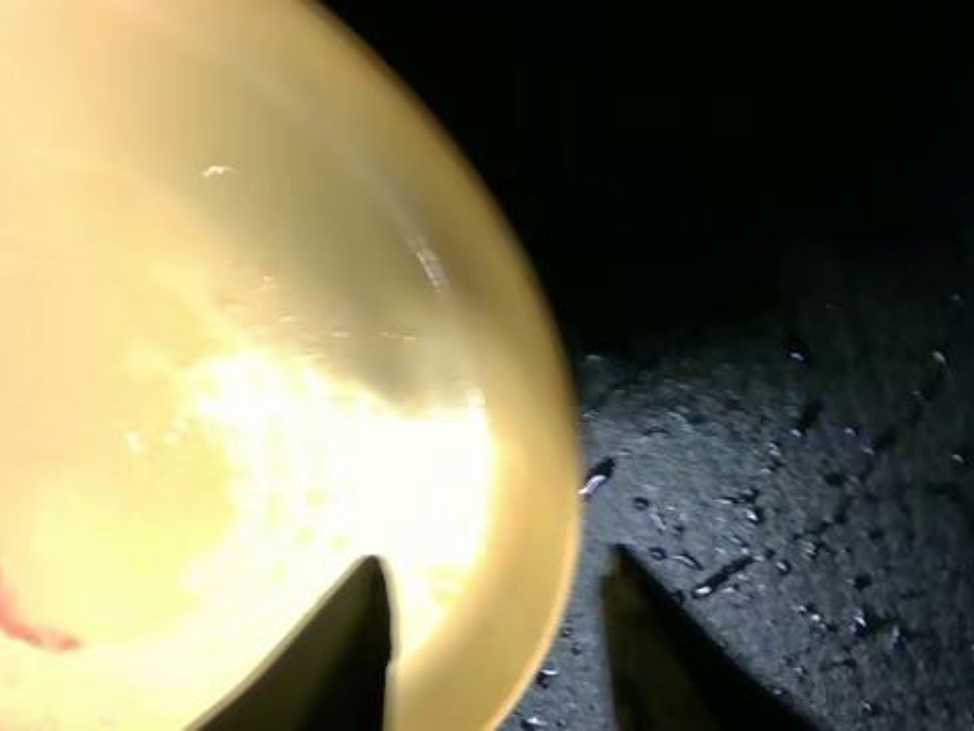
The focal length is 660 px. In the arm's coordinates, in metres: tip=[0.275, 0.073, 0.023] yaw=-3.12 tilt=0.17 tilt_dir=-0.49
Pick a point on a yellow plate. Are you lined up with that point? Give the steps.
Yellow plate: at (143, 366)
Going straight down, the gripper lands at: (501, 504)
Gap right in the image: about -0.063 m
Gap up in the image: about 0.024 m
Image right, in the arm's axes = (cos(yaw), sin(yaw)) = (cos(-3.12), sin(-3.12)) = (-1.000, -0.022)
Image up, in the arm's axes = (-sin(yaw), cos(yaw)) = (0.022, -1.000)
Move = gap right * image right + gap up * image up = -0.063 * (-1.000, -0.022) + 0.024 * (0.022, -1.000) = (0.064, -0.023) m
Goal = tip + move = (0.275, 0.073) + (0.064, -0.023) = (0.339, 0.050) m
Length of the move = sqrt(0.064^2 + (-0.023)^2) = 0.068 m
Lined up (within 0.02 m)? 0.068 >= 0.02, so no
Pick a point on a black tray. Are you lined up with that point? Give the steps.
Black tray: at (851, 305)
Going straight down, the gripper lands at: (501, 504)
Gap right in the image: about 0.055 m
Gap up in the image: about 0.038 m
Image right, in the arm's axes = (cos(yaw), sin(yaw)) = (cos(-3.12), sin(-3.12)) = (-1.000, -0.022)
Image up, in the arm's axes = (-sin(yaw), cos(yaw)) = (0.022, -1.000)
Move = gap right * image right + gap up * image up = 0.055 * (-1.000, -0.022) + 0.038 * (0.022, -1.000) = (-0.054, -0.039) m
Goal = tip + move = (0.275, 0.073) + (-0.054, -0.039) = (0.221, 0.034) m
Length of the move = sqrt((-0.054)^2 + (-0.039)^2) = 0.067 m
Lined up (within 0.02 m)? 0.067 >= 0.02, so no
